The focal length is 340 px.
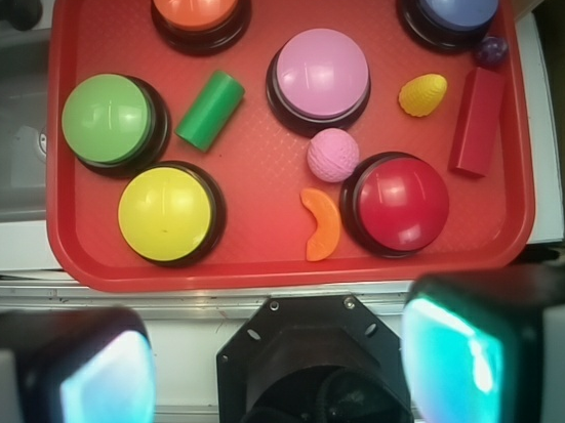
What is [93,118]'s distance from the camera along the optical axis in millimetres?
259

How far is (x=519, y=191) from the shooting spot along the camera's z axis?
28.1 centimetres

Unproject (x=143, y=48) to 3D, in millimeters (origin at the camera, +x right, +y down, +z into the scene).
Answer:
(-124, -145, 291)

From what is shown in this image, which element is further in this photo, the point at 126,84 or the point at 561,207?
the point at 561,207

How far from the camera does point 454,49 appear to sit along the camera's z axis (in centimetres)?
28.8

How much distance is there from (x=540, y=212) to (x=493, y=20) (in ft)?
0.594

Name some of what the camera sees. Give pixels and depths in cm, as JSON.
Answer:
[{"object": "yellow button", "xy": [165, 212], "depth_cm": 25.3}, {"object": "pink textured ball", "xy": [331, 154], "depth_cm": 25.9}, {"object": "red tray", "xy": [269, 263], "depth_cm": 28.6}, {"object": "green cylinder", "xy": [208, 109], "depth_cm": 26.5}, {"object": "small purple ball", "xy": [490, 51], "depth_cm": 27.5}, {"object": "small yellow corn cob", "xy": [424, 94], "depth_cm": 26.5}]

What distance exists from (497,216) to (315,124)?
182 millimetres

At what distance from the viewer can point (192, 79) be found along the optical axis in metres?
0.290

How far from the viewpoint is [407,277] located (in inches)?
11.09

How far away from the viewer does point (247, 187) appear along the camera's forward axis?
288mm

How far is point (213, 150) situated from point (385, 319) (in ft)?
0.678

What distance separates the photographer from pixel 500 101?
0.913 feet

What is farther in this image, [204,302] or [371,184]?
[204,302]

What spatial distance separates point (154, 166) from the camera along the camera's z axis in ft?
0.923

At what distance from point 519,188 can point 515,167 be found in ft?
0.062

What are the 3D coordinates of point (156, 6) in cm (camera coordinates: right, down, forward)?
(-10.2, -16.6, 26.2)
